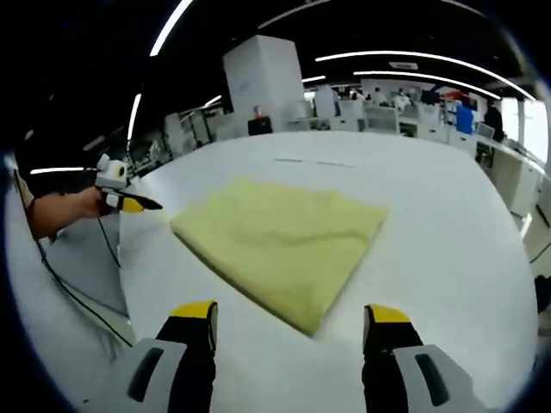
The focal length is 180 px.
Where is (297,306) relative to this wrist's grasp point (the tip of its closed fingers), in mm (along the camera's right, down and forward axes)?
(1, 28, 35)

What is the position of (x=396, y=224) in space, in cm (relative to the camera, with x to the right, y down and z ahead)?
(16.1, 0.6, 23.0)

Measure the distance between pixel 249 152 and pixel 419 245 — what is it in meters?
0.796

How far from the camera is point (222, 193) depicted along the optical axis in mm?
427

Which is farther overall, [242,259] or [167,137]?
[167,137]

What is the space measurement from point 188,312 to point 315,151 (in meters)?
0.648

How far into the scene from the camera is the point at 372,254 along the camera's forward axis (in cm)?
19.9

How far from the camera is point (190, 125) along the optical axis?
474.0 centimetres

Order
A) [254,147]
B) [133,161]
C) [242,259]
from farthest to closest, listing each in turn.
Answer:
[133,161] > [254,147] > [242,259]

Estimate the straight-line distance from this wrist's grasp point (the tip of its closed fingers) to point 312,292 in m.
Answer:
0.051

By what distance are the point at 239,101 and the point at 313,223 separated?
346.7cm

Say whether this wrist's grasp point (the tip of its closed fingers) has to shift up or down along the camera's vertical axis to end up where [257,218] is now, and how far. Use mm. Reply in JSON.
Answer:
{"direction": "up", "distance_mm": 60}

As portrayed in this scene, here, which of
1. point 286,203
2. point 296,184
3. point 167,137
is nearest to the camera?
point 286,203

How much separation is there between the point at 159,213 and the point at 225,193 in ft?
0.736

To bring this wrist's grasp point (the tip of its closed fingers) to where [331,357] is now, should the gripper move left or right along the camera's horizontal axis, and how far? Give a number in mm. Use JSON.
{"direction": "right", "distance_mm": 27}

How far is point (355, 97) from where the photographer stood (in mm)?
3555

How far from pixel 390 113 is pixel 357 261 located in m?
2.196

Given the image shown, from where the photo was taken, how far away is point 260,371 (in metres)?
0.112

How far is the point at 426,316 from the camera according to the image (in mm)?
115

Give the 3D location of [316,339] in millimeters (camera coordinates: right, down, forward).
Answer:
(27, 101, 131)

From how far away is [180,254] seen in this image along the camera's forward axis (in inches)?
10.47

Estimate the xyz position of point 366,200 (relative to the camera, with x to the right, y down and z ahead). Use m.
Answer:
(0.142, -0.035, 0.296)

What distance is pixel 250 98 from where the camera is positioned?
8.624 ft

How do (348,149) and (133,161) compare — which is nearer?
(348,149)

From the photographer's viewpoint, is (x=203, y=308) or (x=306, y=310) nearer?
(x=203, y=308)

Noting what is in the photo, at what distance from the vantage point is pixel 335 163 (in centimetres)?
47.7

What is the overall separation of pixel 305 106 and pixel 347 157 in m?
2.382
